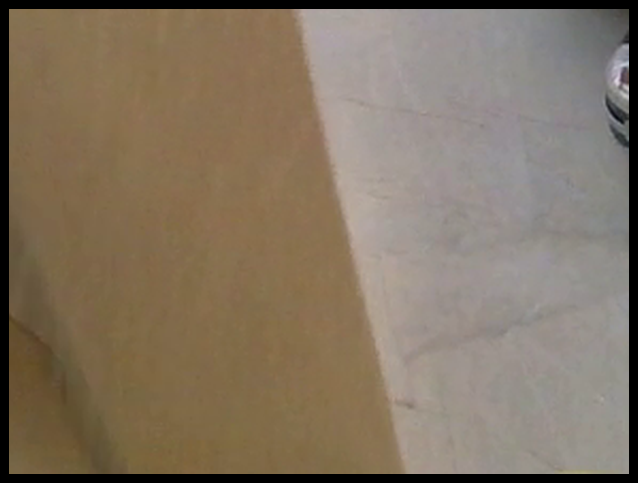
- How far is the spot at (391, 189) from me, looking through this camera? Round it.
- 0.33 metres
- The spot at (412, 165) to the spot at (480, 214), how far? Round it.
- 0.03 metres
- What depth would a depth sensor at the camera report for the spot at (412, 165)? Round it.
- 0.33 metres
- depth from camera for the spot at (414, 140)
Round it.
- 0.34 metres
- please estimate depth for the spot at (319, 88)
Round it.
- 0.36 metres
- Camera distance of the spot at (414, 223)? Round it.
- 0.33 metres
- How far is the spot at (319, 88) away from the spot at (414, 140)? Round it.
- 0.05 metres
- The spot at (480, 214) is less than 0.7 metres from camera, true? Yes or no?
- Yes
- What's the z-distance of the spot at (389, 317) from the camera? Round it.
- 0.32 metres
